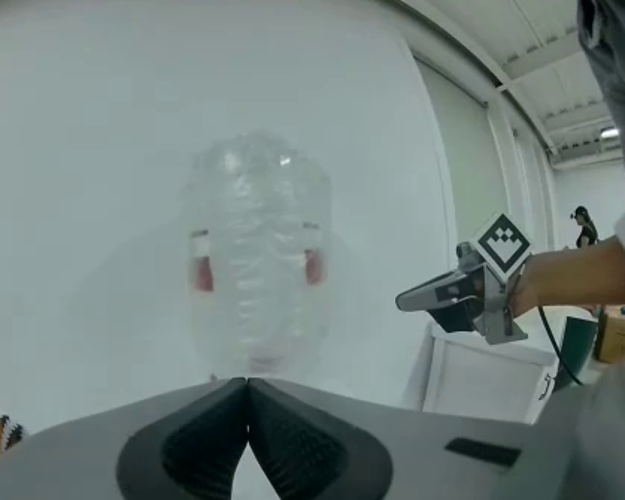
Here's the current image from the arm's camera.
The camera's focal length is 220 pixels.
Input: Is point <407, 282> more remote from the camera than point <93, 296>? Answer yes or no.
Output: Yes.
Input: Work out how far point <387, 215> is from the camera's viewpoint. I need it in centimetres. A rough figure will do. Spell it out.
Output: Eighty-one centimetres.
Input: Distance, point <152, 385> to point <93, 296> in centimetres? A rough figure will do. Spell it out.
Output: Twenty-eight centimetres.
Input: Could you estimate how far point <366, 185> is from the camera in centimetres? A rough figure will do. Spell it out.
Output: Seventy-eight centimetres.
